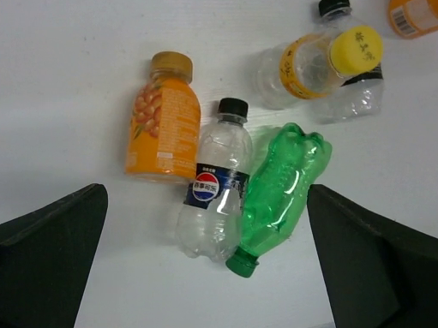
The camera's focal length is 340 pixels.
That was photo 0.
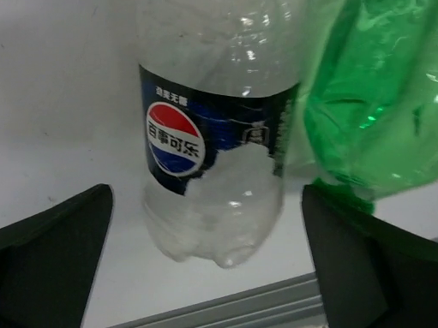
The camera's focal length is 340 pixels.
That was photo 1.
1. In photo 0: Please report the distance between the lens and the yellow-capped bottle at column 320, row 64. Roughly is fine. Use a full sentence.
From the lens, the yellow-capped bottle at column 320, row 64 is about 25 cm away.
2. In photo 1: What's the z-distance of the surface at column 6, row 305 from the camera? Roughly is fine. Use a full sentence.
The surface at column 6, row 305 sits 8 cm from the camera.
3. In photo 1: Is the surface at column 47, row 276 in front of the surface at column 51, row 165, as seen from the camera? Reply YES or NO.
YES
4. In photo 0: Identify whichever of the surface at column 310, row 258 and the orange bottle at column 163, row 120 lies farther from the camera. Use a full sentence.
Of the surface at column 310, row 258 and the orange bottle at column 163, row 120, the more remote from the camera is the surface at column 310, row 258.
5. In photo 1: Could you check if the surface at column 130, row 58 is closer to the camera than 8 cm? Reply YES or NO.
NO
